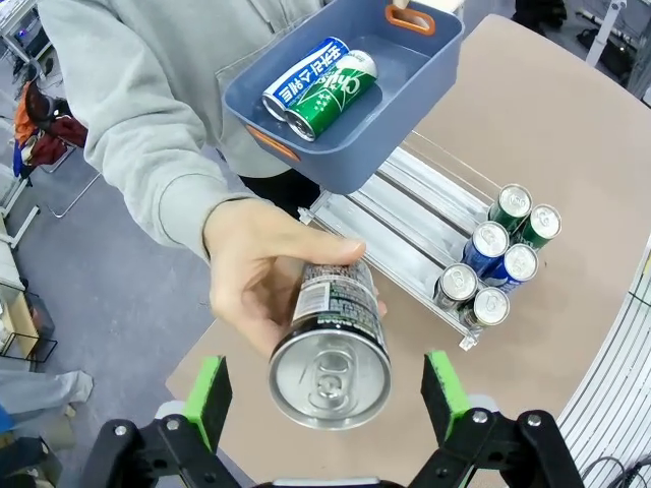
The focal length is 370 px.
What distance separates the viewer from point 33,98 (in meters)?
1.442

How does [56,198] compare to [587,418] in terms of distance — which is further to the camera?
[56,198]

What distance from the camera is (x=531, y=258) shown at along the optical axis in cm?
45.3

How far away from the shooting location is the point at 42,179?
2147 millimetres

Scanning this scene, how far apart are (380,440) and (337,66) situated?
566 millimetres

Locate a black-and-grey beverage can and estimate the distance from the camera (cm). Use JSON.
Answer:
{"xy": [331, 347], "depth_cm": 17.5}

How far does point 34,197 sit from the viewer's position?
210.6cm

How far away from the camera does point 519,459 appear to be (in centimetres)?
8.4

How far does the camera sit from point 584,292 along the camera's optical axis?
0.547m

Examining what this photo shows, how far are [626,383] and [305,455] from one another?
0.712m

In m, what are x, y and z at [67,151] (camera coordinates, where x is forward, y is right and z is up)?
(2.147, -1.891, 0.699)

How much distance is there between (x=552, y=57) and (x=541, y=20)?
1631 mm

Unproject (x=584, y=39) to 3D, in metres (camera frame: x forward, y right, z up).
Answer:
(1.703, 1.719, 1.387)

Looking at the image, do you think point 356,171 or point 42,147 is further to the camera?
point 42,147

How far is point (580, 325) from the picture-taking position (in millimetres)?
532

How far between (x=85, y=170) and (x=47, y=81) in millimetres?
1769

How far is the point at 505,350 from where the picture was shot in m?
0.550

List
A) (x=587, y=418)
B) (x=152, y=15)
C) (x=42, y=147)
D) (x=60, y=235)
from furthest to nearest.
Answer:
(x=60, y=235), (x=42, y=147), (x=587, y=418), (x=152, y=15)
